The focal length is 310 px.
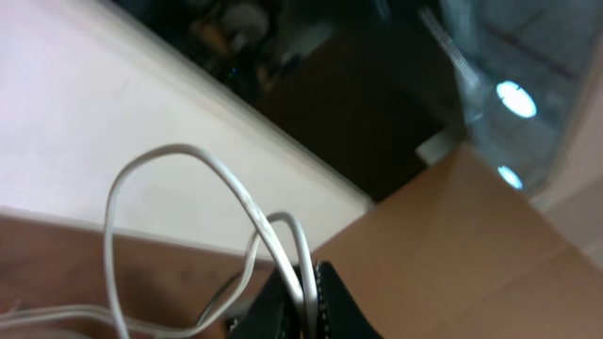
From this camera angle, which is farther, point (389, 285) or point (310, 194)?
point (389, 285)

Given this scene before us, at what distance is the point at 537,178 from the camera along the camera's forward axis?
6.814ft

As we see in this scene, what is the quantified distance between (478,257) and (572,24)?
129.7 centimetres

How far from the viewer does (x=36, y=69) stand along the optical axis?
14.60 inches

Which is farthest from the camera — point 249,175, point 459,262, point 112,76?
point 459,262

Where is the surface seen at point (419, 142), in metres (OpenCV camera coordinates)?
(0.413, -0.098, 1.091)

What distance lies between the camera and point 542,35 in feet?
4.95

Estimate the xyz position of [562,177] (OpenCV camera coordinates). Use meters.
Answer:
(1.732, 0.050, 2.023)

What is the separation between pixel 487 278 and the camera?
856mm

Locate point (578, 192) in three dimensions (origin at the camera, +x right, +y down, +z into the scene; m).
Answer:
(2.275, 0.187, 2.512)

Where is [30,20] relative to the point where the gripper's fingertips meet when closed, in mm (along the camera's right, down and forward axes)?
(-302, -200, 241)

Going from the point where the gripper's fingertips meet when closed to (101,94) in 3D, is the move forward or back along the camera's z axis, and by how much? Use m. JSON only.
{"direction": "forward", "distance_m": 0.330}

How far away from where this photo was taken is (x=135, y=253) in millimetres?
647

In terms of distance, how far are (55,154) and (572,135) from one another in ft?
6.99

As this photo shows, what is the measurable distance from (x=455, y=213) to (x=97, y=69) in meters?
0.96

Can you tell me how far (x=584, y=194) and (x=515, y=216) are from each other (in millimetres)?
2357

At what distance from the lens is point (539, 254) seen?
80.7 centimetres

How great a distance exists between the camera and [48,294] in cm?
47.3

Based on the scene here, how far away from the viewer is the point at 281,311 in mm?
66

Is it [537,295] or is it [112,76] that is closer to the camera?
[112,76]

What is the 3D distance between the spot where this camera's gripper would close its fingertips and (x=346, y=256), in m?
1.07

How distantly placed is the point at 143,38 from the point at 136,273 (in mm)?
462

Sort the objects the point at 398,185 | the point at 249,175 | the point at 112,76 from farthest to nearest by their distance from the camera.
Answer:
the point at 398,185, the point at 249,175, the point at 112,76

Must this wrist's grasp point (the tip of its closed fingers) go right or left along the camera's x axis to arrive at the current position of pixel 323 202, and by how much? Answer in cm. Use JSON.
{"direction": "right", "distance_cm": 6.1}

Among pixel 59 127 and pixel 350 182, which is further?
pixel 350 182

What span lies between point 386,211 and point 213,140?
717 millimetres

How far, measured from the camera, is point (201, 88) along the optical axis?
19.39 inches
